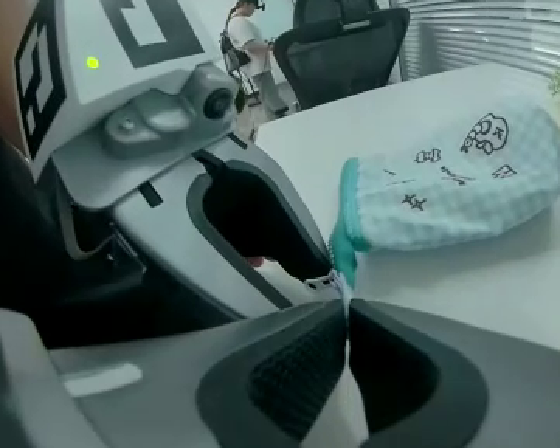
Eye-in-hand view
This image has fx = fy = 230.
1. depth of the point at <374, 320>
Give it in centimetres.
8.6
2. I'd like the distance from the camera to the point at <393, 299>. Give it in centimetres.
14.2
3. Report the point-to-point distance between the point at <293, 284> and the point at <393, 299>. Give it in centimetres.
7.5
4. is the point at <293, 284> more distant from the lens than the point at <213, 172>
Yes
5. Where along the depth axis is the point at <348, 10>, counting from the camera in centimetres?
54.8
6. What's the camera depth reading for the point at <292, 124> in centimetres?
44.2
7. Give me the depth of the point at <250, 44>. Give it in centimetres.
191.4
